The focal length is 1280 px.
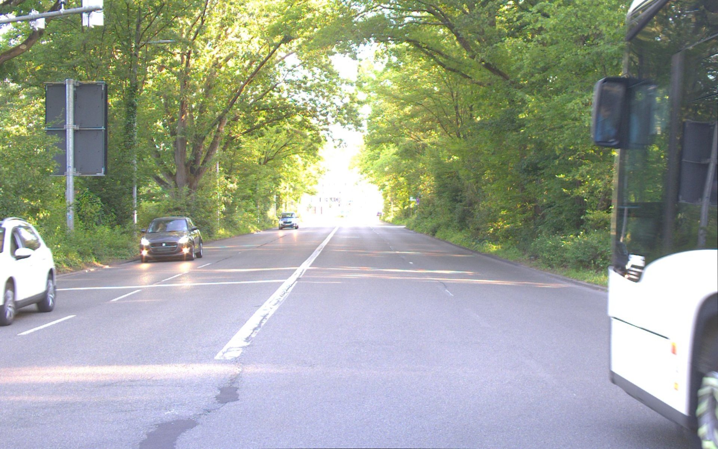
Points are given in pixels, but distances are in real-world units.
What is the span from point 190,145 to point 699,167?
202 ft

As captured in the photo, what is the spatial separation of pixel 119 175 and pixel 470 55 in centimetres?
1535

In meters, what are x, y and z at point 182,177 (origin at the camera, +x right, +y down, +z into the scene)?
(-9.32, -2.23, 68.42)

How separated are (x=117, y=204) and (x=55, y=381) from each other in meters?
36.4

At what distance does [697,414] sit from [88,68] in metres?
44.0

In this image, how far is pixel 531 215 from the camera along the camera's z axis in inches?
1680

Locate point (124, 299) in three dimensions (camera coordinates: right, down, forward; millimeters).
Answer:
(-4108, 1396, 22685)

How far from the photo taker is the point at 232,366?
39.8 ft

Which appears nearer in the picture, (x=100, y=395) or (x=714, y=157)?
(x=714, y=157)

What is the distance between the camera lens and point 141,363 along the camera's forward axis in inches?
507

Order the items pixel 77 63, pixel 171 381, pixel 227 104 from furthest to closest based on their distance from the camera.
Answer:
pixel 227 104, pixel 77 63, pixel 171 381

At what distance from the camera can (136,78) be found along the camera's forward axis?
48.5 metres

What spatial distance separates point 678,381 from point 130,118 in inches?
1690

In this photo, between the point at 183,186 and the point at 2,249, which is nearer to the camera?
the point at 2,249

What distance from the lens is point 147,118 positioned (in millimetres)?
50883

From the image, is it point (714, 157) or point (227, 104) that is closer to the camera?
point (714, 157)

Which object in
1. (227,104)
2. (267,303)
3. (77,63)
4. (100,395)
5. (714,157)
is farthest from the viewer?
(227,104)

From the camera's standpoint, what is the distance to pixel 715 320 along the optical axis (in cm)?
657

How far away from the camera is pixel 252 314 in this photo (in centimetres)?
1817

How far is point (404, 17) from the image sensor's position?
48.9 meters

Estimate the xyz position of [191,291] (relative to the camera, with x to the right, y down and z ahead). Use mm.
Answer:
(-3142, 1352, 24395)

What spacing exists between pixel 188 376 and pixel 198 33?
52.2m

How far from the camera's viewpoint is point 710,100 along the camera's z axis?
6692 millimetres
